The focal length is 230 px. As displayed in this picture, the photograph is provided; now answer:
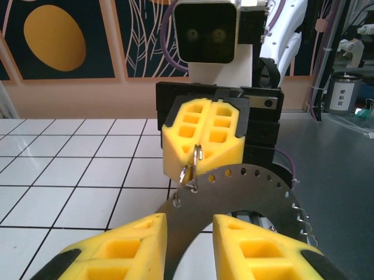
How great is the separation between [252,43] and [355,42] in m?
1.077

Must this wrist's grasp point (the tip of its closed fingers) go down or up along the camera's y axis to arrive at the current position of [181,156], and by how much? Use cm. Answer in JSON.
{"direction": "up", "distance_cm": 2.6}

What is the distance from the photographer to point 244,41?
161mm

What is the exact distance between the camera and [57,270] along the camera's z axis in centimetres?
5.6

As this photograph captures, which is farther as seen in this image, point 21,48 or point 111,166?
point 21,48

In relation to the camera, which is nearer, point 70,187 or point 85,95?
point 70,187

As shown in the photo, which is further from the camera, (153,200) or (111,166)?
(111,166)

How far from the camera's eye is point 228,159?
130 mm

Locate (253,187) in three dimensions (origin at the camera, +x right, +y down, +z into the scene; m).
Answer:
(0.041, 0.028, 0.139)

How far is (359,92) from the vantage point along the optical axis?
2.264 feet

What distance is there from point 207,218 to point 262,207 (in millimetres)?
41

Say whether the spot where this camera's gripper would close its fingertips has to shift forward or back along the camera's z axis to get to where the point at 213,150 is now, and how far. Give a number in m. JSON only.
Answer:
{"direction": "forward", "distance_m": 0.033}

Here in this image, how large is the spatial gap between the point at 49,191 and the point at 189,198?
1.514 feet

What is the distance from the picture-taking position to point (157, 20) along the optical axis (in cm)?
62.3

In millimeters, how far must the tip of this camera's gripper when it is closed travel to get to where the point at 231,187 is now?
46

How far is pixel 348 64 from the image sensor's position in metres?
0.999

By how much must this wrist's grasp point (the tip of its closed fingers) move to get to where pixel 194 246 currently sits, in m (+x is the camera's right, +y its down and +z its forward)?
(0.013, 0.135, 0.275)

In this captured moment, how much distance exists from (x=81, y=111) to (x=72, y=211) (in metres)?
0.449

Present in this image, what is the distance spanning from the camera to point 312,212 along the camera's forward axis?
0.414m

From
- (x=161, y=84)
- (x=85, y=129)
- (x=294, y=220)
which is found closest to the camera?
(x=294, y=220)

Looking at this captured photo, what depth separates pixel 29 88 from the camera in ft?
2.491

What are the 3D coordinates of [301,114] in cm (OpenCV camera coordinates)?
(35.3, -8.1, 69.9)

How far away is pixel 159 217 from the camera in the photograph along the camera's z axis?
8.5 cm

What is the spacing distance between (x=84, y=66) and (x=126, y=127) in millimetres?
236

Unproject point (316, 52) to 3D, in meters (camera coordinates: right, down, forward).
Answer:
(0.366, -0.250, 0.642)

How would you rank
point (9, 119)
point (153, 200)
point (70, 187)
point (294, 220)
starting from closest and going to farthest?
point (294, 220) → point (153, 200) → point (70, 187) → point (9, 119)

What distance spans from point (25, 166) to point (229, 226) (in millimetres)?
616
